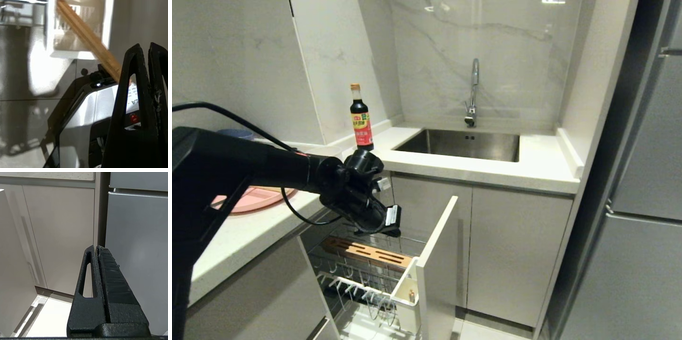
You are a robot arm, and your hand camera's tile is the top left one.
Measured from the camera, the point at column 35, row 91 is 90.7 centimeters away.
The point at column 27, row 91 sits 90.2 centimeters from the camera.
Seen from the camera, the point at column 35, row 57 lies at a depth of 88.1 centimeters.
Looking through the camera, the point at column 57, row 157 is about 74.7 centimeters away.
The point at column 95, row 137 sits 72.5 centimeters from the camera.
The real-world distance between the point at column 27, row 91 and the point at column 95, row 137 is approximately 31.4 centimeters.
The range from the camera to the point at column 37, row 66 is 89.0 centimeters.
